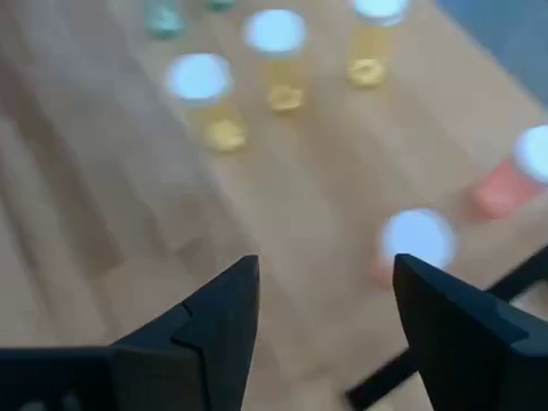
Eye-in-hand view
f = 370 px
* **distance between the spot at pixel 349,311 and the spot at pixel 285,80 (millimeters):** 131
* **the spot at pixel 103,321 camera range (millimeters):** 353
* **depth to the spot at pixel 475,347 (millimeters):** 64
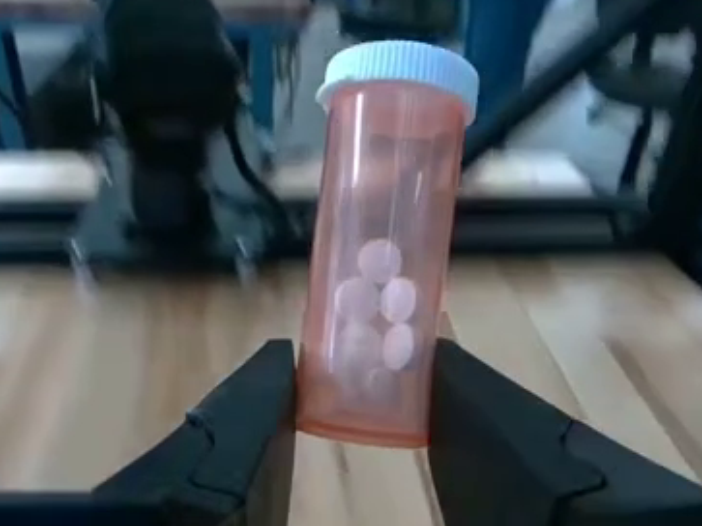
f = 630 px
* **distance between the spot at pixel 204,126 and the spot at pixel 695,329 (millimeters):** 333
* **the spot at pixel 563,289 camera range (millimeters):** 431
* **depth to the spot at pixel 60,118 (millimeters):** 1708
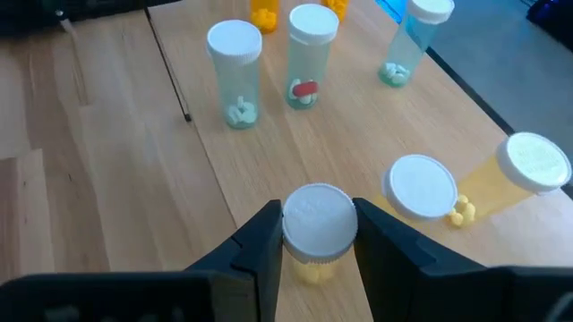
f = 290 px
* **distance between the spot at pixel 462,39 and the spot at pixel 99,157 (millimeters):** 2263
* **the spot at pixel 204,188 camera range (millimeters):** 320
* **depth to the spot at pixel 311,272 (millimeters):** 142
